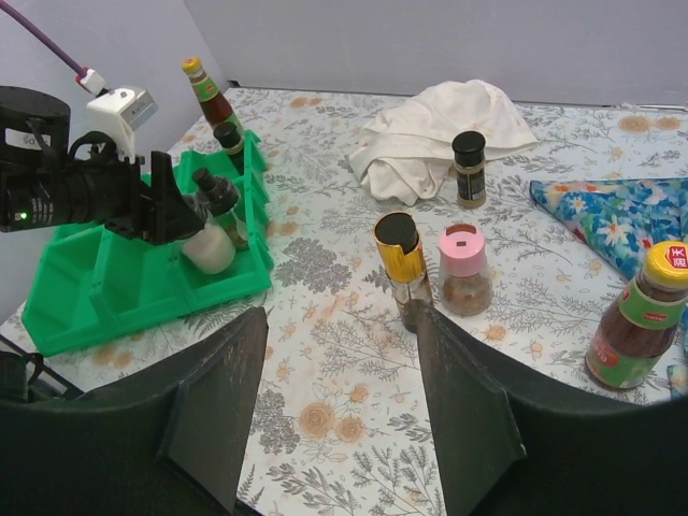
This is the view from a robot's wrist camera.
<question>How about the pink-capped jar, does it exceed 4 inches across?</question>
<answer>no</answer>
<question>is the black-capped bottle at (469, 144) thinner than 3 inches across</question>
<answer>yes</answer>
<question>Could you work out the distance between the green tray at (103, 287) and the black-capped bottle at (469, 144)?</question>
<answer>roughly 20.8 inches</answer>
<question>Out of the green tray and the pink-capped jar, which one is the farther away?</question>
<answer>the green tray</answer>
